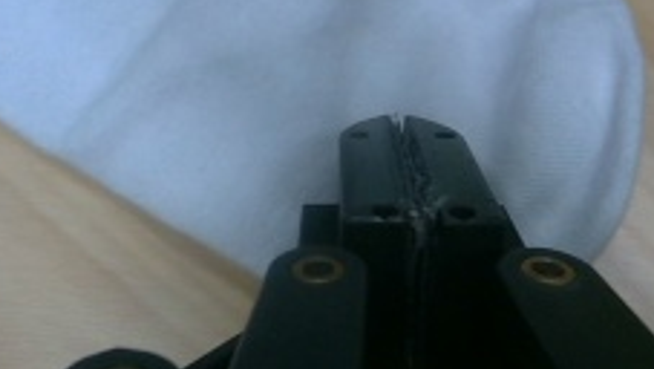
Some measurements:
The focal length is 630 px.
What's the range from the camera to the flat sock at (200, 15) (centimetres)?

approximately 11.5 cm

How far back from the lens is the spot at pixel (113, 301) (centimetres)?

approximately 10.7 cm

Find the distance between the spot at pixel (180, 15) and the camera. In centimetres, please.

approximately 11.5 cm

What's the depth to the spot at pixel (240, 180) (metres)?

approximately 0.100 m

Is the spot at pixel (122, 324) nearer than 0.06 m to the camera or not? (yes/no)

no

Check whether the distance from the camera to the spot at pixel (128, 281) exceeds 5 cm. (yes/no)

yes

